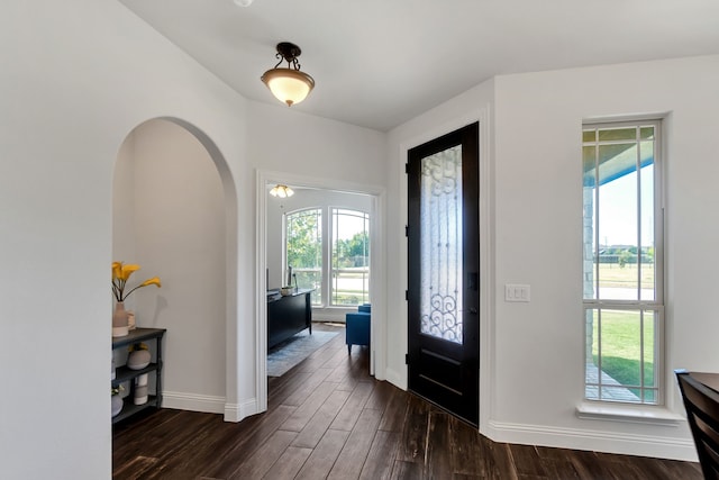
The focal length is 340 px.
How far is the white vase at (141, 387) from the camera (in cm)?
291.8
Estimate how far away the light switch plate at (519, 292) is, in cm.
255.1
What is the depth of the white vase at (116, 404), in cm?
267.6
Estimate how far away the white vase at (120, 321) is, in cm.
277.4
